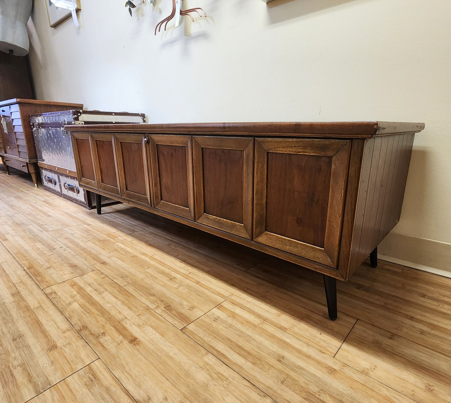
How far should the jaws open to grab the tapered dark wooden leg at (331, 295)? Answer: About 3.2 cm, judging by the image.
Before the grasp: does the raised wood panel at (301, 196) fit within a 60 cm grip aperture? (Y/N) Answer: Y
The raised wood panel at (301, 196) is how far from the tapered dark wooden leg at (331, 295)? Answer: About 31.0 cm.
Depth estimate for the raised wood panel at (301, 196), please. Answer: The depth is 89.1 cm.
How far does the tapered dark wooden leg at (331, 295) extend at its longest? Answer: Somewhere around 13.0 cm.
